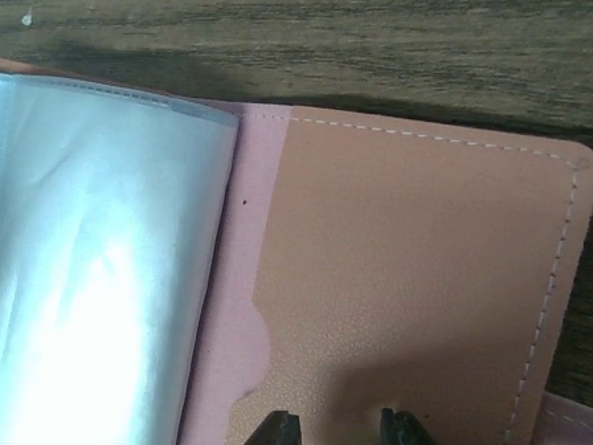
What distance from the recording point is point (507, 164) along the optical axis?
0.293 feet

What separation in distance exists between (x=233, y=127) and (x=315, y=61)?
0.02m

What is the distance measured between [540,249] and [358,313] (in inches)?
1.44

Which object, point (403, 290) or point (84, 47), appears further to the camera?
point (84, 47)

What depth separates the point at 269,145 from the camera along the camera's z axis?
11.7 cm

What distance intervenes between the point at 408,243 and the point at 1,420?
0.10 meters

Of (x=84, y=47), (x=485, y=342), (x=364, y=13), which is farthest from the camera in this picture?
(x=84, y=47)

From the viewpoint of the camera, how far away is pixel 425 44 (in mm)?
102

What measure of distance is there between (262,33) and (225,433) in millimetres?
94

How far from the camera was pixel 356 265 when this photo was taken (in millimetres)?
103

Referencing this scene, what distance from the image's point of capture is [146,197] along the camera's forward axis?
112 millimetres

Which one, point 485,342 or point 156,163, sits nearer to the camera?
point 485,342

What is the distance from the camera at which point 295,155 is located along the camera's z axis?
11.3 centimetres

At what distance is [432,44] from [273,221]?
0.05 metres

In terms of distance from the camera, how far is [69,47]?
6.42 inches

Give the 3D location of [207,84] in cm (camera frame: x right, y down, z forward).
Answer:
(-2.2, -3.4, 13.2)

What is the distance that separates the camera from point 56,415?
115 millimetres

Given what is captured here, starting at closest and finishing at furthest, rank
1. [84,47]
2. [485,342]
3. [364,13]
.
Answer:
[485,342] < [364,13] < [84,47]

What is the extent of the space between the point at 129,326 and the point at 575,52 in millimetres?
102

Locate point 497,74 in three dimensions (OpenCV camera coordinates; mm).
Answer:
(37, -27, 94)

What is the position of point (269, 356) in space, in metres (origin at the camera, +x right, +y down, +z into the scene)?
(-0.006, 0.030, 0.112)

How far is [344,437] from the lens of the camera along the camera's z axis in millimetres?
101
